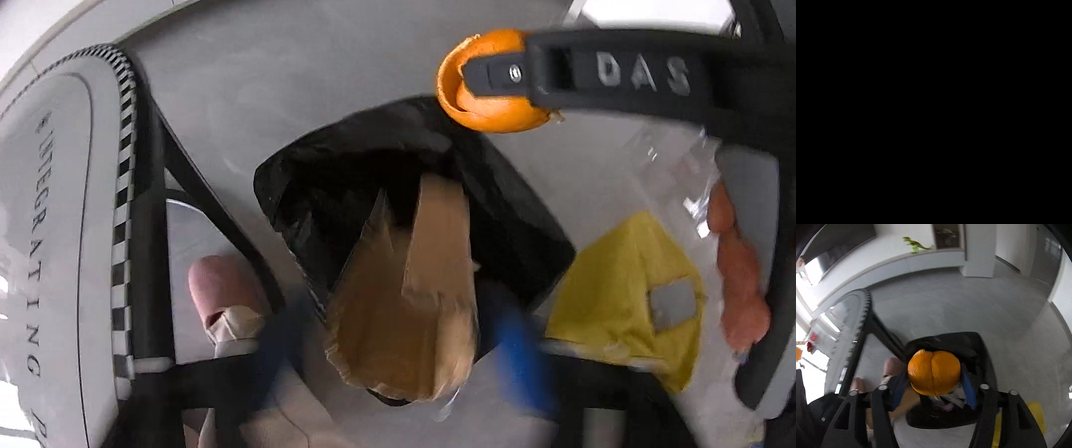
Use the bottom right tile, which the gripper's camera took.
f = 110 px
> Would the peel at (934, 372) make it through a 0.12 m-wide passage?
yes
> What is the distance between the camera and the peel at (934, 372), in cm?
9.2
